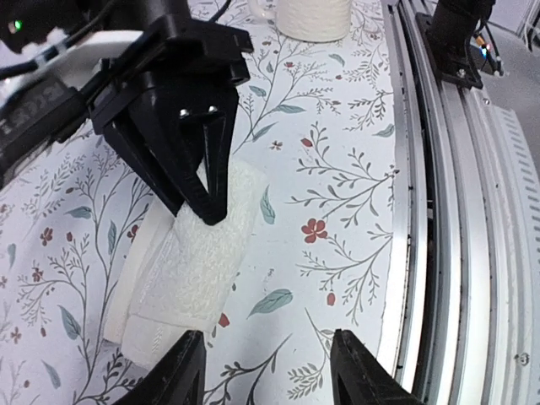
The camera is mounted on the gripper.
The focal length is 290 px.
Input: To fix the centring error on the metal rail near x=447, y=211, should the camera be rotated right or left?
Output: right
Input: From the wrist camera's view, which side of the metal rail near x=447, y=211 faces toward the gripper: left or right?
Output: left
